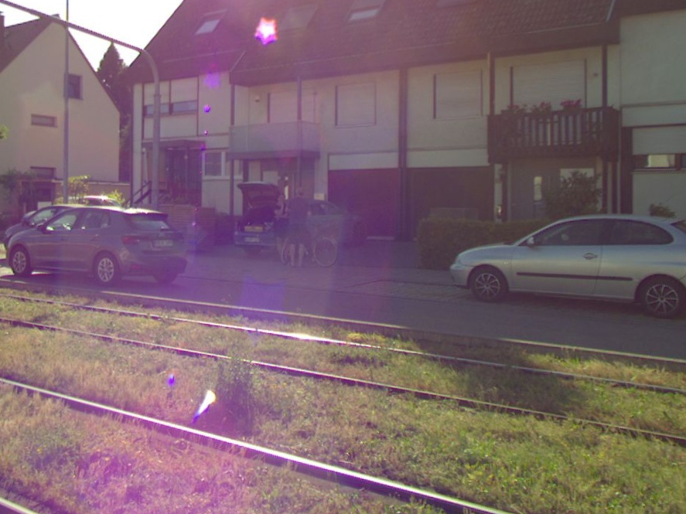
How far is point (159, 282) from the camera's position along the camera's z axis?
12823 millimetres

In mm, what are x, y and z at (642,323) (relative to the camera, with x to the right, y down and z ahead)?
(4081, 855, 12011)

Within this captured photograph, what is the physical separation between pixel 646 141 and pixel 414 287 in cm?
896

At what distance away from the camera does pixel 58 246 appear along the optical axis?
13.9m

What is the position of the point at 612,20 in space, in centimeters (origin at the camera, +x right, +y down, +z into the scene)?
(667, -584, 2072)

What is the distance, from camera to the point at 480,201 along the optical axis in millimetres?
23392

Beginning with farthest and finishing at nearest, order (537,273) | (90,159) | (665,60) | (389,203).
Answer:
(90,159) → (389,203) → (665,60) → (537,273)

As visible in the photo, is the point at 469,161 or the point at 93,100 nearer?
the point at 469,161

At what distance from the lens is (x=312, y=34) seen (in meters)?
26.1

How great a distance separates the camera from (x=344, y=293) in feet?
48.6

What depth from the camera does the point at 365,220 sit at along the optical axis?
2521 cm

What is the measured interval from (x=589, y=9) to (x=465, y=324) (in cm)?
1317

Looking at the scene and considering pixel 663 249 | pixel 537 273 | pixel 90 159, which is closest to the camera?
pixel 663 249

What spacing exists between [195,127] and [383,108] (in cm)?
788

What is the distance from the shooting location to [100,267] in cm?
1335

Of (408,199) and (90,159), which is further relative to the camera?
(90,159)

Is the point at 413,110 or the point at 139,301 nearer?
the point at 139,301

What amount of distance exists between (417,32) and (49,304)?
1568cm

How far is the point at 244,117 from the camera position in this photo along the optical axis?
27.4 metres

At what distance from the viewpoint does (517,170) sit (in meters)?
22.8

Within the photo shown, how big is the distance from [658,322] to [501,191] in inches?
442

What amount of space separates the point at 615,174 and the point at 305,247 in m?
8.75

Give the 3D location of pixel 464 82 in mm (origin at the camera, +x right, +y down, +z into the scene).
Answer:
(3487, -5014, 23449)
